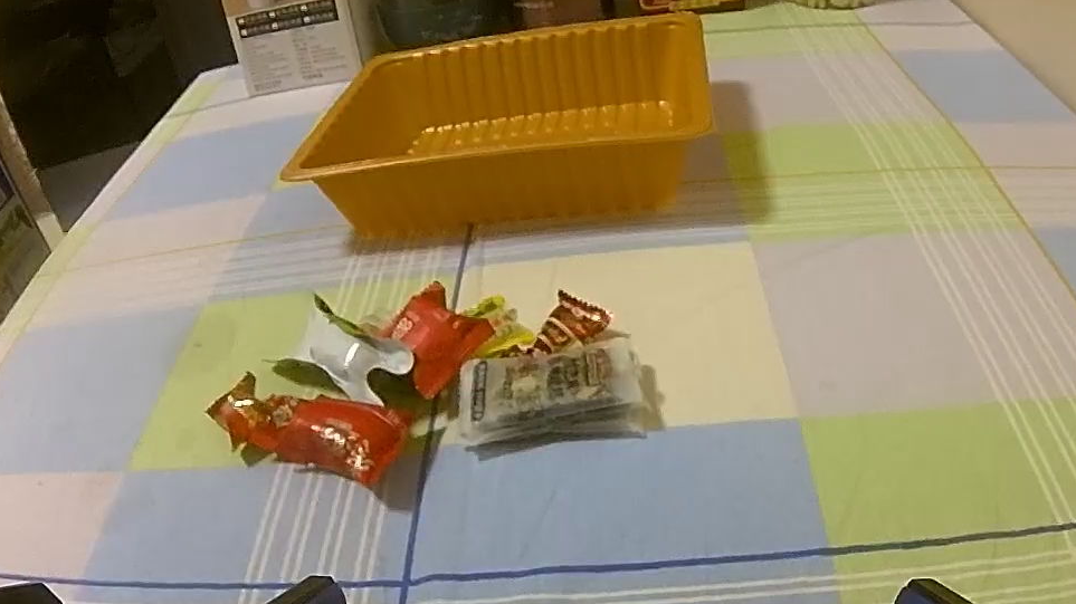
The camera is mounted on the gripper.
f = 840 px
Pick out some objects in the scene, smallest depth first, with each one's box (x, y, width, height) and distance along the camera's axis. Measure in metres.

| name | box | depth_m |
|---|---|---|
| red candy wrapper | [208, 374, 201, 112] | 0.363 |
| clear plastic snack packet | [459, 335, 185, 112] | 0.377 |
| red candy wrapper | [381, 282, 114, 118] | 0.396 |
| red candy wrapper | [529, 290, 83, 63] | 0.421 |
| orange plastic basket | [282, 13, 431, 224] | 0.628 |

